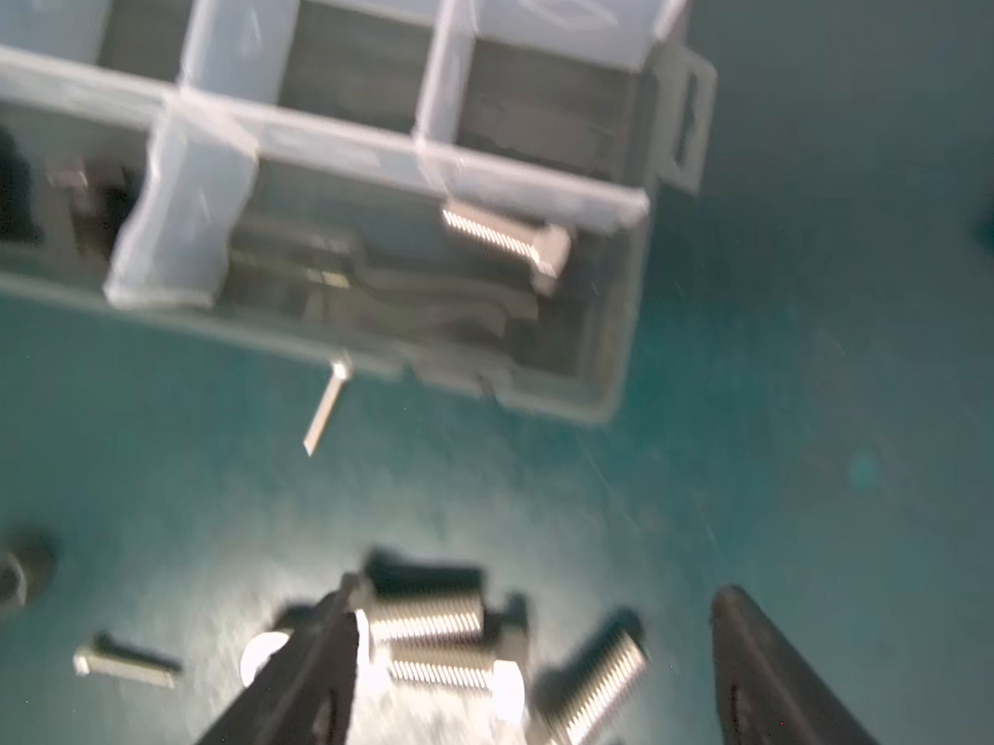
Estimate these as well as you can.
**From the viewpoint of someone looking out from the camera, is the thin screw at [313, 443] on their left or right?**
Left

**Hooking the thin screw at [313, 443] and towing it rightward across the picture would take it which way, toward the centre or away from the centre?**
Toward the centre

